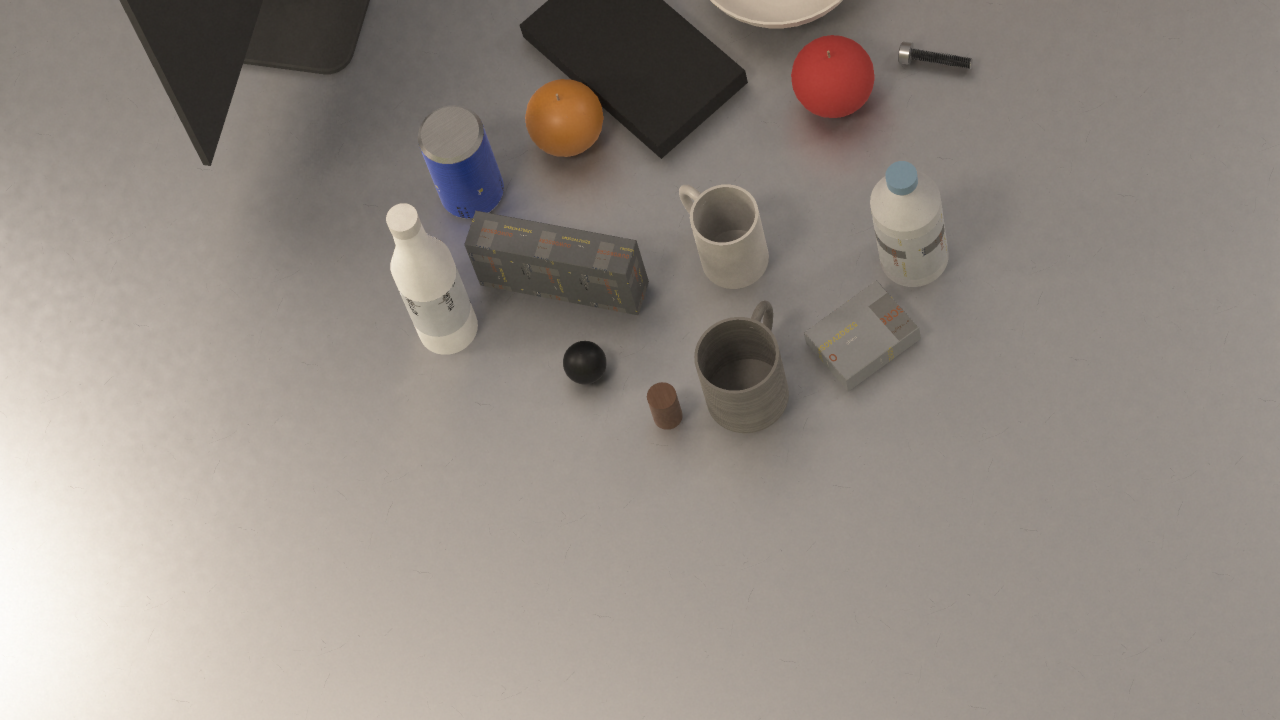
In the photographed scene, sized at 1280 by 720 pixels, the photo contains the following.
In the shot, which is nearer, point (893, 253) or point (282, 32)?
point (893, 253)

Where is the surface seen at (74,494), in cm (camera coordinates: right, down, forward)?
(-55.8, 13.3, 358.3)

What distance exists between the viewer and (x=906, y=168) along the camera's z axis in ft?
11.227

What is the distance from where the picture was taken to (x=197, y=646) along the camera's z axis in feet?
11.453

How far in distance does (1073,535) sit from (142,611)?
2.948ft

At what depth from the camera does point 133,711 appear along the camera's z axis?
3470 mm

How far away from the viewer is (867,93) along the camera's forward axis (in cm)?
360.9

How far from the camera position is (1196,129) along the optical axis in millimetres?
3585

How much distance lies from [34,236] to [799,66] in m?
0.805

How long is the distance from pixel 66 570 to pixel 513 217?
556 mm

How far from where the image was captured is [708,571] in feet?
11.318

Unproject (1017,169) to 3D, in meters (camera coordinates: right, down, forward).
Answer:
(0.374, -0.189, 3.593)

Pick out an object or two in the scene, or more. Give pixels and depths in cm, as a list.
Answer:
- mug (742, 372): 353.3 cm
- bottle (909, 226): 344.7 cm

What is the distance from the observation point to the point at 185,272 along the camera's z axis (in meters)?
3.677

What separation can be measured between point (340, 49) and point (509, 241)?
35.2cm

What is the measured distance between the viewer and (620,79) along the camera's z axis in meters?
3.674
